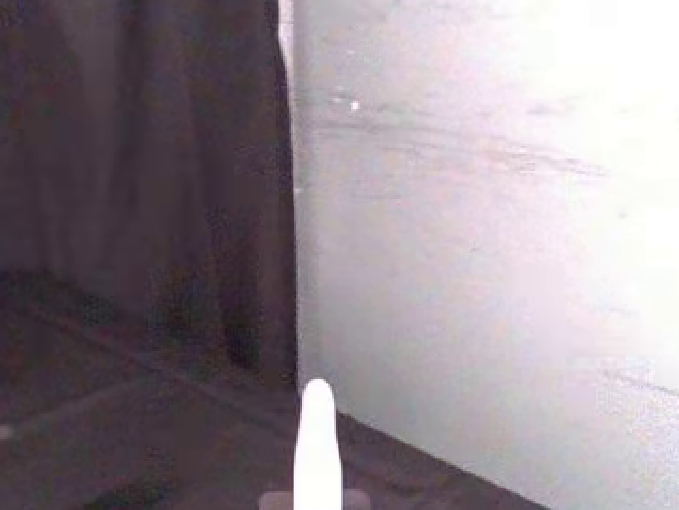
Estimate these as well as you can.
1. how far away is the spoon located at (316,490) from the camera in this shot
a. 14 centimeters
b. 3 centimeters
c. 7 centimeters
a
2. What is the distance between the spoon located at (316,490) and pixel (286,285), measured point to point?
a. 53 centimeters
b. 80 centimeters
b
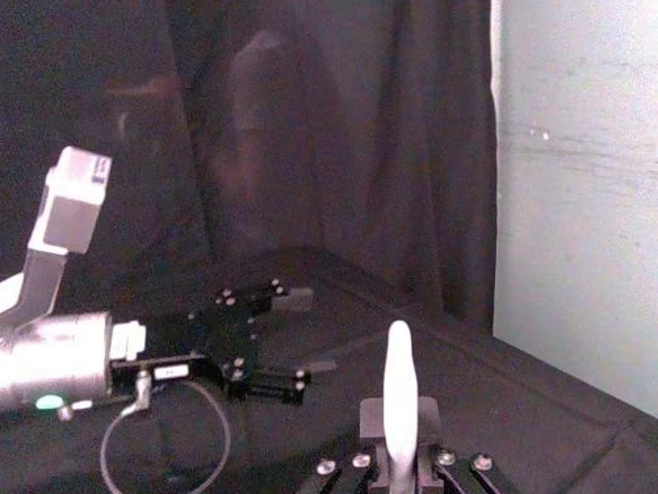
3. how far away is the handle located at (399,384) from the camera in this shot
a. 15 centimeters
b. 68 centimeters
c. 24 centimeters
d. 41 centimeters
a
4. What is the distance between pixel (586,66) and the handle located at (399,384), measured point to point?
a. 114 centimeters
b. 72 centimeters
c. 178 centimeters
b
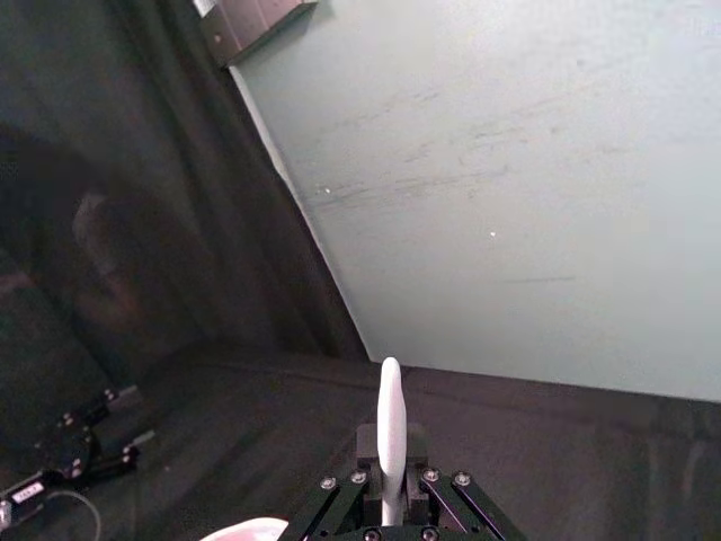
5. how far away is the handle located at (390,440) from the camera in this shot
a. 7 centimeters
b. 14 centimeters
b
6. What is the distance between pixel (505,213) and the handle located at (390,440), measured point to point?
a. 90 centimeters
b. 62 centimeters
b
